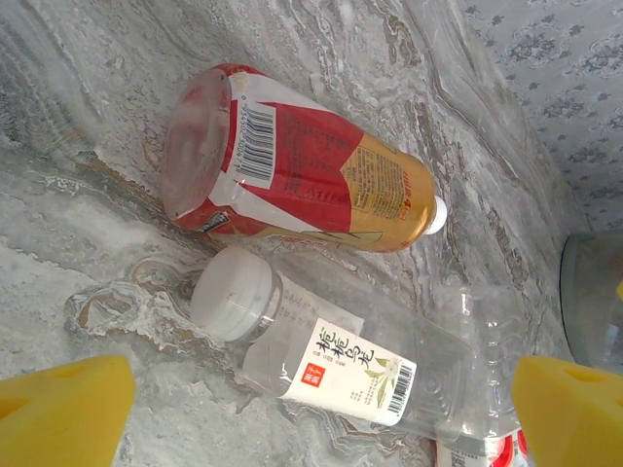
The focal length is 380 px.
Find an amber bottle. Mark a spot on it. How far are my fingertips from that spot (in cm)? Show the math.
Where the fingertips would meet: at (321, 377), depth ~ 9.3 cm
Amber bottle: at (292, 175), depth ~ 15.2 cm
Forward = object depth - fingertip depth = 15.2 - 9.3 = 5.9 cm
Right of the fingertips ~ -1.1 cm
Down from the fingertips ~ -5.8 cm
Straight-line distance = sqrt(forward**2 + right**2 + down**2) = sqrt(5.9**2 + (-1.1)**2 + (-5.8)**2) = 8.3 cm
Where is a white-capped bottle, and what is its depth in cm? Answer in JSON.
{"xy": [331, 360], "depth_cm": 18.0}
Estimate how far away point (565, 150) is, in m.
0.597
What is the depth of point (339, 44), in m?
0.279
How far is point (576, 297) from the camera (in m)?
0.532
